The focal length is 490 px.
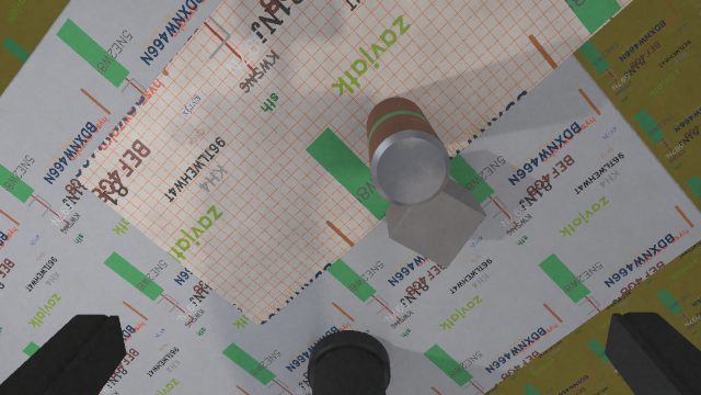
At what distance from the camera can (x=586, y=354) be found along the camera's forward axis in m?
1.585

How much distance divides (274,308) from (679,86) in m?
1.278

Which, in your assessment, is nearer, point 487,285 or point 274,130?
point 274,130

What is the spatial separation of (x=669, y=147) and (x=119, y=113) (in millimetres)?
1405

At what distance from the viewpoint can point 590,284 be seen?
50.0 cm

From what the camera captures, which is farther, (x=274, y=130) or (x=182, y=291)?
(x=182, y=291)

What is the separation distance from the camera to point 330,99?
434 mm

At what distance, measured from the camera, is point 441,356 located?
53.4 cm

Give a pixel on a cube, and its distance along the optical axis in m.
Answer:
(437, 224), 0.412 m

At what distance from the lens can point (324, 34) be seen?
41.4 cm

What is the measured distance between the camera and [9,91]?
1.430 ft

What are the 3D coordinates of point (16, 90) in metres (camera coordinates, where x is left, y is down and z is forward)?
(0.298, -0.096, 0.435)

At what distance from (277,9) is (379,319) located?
32.1cm

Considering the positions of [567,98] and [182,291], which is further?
[182,291]

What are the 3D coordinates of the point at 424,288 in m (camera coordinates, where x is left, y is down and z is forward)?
(-0.077, 0.094, 0.504)

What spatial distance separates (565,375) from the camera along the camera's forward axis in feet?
5.302

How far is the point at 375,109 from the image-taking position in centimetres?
42.1

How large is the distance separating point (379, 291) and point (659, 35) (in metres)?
1.160

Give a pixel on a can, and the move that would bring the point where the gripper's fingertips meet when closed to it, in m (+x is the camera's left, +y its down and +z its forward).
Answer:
(405, 154), offset (-0.033, -0.058, 0.203)
